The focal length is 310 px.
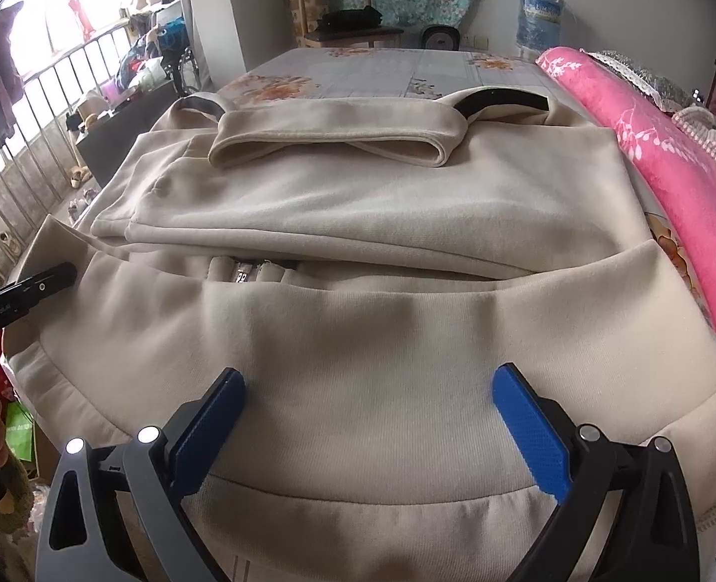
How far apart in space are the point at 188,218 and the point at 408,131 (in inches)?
5.84

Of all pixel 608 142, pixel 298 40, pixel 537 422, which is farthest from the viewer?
pixel 298 40

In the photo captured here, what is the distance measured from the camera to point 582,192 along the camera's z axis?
15.7cm

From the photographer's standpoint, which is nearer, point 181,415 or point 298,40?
point 181,415

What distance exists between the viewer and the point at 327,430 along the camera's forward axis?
104 mm

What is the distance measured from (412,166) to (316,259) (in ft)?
0.32

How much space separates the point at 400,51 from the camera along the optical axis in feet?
1.56

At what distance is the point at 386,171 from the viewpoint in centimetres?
18.9

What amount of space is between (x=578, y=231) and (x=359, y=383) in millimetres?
134

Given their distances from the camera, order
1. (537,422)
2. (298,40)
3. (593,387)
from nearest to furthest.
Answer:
(537,422)
(593,387)
(298,40)

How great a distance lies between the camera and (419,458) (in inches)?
3.91

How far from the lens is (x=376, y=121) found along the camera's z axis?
199 millimetres

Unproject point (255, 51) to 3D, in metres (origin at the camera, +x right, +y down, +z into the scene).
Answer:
(-0.601, -1.369, 1.296)

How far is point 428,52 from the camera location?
474 millimetres

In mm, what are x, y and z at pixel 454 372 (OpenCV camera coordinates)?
(39, 33, 116)

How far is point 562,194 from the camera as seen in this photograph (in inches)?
6.05

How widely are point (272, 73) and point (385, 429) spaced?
563 millimetres

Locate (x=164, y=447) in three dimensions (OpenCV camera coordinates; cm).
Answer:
(-5.3, 4.3, 6.4)

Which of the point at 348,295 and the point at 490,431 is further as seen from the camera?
the point at 348,295

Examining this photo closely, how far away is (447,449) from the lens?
0.328 feet

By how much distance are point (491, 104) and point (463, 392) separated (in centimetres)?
22.3

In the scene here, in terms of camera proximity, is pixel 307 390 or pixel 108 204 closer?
pixel 307 390

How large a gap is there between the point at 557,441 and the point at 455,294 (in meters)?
0.08
